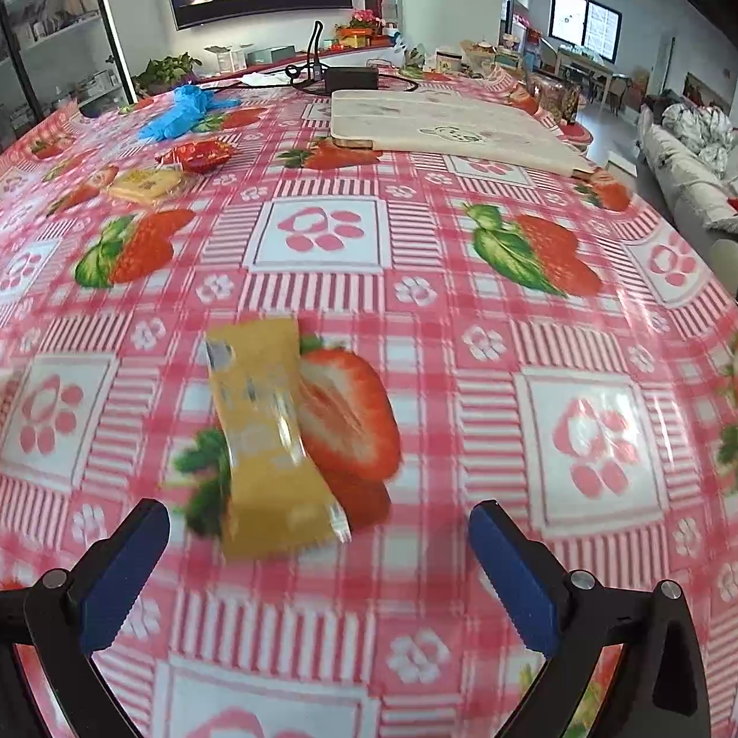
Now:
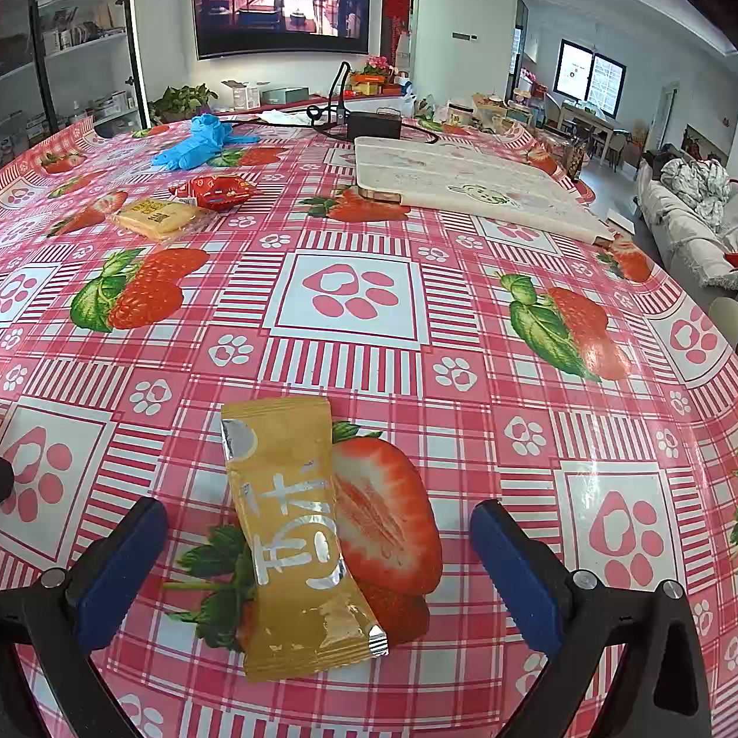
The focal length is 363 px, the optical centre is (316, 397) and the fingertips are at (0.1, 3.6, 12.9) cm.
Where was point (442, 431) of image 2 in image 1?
[401, 339]
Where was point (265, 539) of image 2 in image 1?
[238, 430]
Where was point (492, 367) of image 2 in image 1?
[452, 285]
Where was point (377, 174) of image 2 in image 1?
[349, 124]
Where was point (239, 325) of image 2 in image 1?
[222, 267]
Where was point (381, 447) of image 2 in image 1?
[345, 354]
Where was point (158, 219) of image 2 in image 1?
[147, 186]
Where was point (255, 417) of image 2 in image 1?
[234, 336]
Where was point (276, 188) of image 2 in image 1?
[256, 146]
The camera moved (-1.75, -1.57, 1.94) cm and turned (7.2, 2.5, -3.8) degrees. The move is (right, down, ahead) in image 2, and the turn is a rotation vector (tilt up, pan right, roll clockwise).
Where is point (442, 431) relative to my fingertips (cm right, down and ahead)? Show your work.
Same point in image 1: (401, 339)
Lens distortion: small
Corrected for the turn = (401, 339) rotated by (-7.2, -2.5, 3.8) degrees = (386, 390)
Disparity in x = 386 - 442 = -56 px
Pixels from centre = 386 - 316 = 70 px
Depth = (focal length * move right - pixels from centre * move ahead) / disparity = (363 * (-1.75) - 70 * 1.94) / (-56) = (-635.25 - 135.8) / (-56) = -771.05 / (-56) = 13.8 cm
Right of the camera: about 5.0 cm
Down from the camera: about 1.4 cm
Offset = (right, down, depth) - fingertips = (5.0, 1.4, 13.8) - (0.1, 3.6, 12.9) = (4.9, -2.2, 0.9) cm
Between the fingers? no
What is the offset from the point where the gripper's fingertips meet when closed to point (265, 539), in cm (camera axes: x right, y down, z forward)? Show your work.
Same point in image 1: (238, 430)
Lens distortion: too large to triangulate
Depth by eye: about 9.3 cm
Right of the camera: about -1.4 cm
Down from the camera: about 3.8 cm
Offset = (right, down, depth) - fingertips = (-1.4, 3.8, 9.3) - (0.1, 3.6, 12.9) = (-1.5, 0.2, -3.6) cm
Between the fingers? maybe
